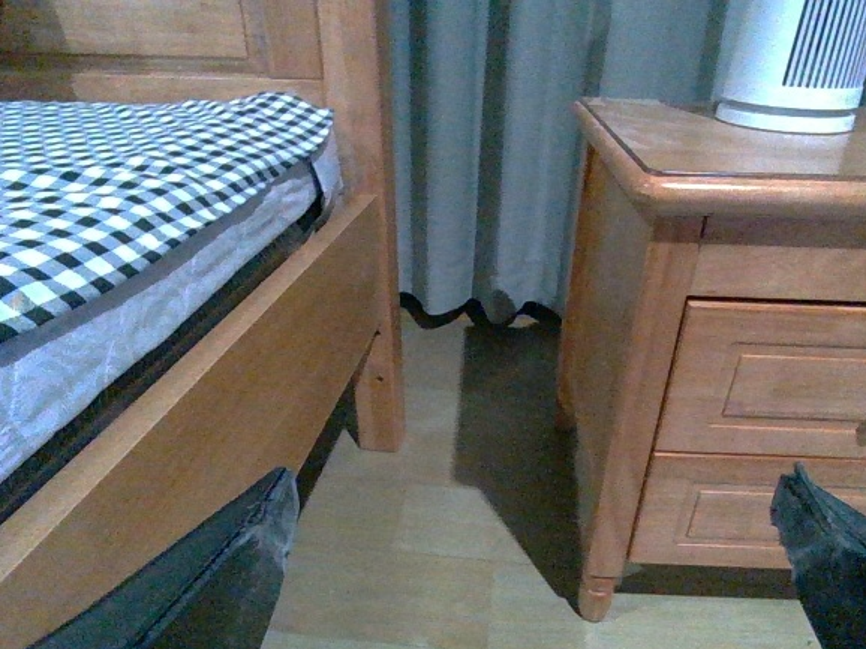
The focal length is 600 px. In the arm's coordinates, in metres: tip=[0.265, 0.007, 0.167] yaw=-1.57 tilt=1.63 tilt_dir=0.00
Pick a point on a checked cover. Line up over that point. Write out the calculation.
Checked cover: pixel (108, 183)
Going straight down, the gripper lands: below the picture
Gap right in the picture ≈ -0.223 m
Gap up in the picture ≈ 0.277 m
Picture right, in the arm's axes = (cos(yaw), sin(yaw)) = (cos(-1.57), sin(-1.57)) = (0.001, -1.000)
Picture up, in the arm's axes = (-sin(yaw), cos(yaw)) = (1.000, 0.001)
Move = gap right · picture right + gap up · picture up = -0.223 · (0.001, -1.000) + 0.277 · (1.000, 0.001) = (0.277, 0.223) m
Target = tip + move = (0.265, 0.007) + (0.277, 0.223) = (0.542, 0.230) m
Distance to move = √(0.277² + 0.223²) = 0.356 m
Lined up before the move (within 0.02 m)? 0.356 ≥ 0.02, so no
